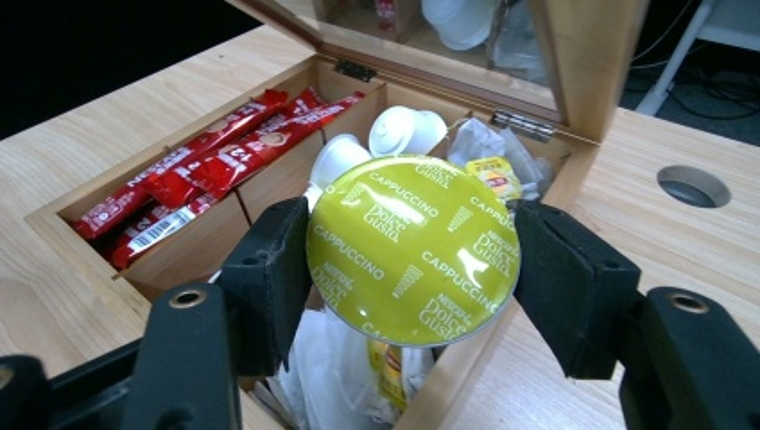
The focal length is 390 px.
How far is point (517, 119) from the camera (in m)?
0.242
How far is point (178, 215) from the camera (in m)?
0.201
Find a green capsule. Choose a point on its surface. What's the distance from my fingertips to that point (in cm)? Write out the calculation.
Where the fingertips would meet: pixel (410, 237), depth: about 11.2 cm
Green capsule: pixel (413, 246), depth: about 8.3 cm
Forward = object depth - fingertip depth = 8.3 - 11.2 = -2.9 cm
Right of the fingertips: about -0.2 cm
Down from the fingertips: about 0.0 cm
Total distance = sqrt(forward^2 + right^2 + down^2) = sqrt((-2.9)^2 + (-0.2)^2 + 0.0^2) = 2.9 cm
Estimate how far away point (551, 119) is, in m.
0.226
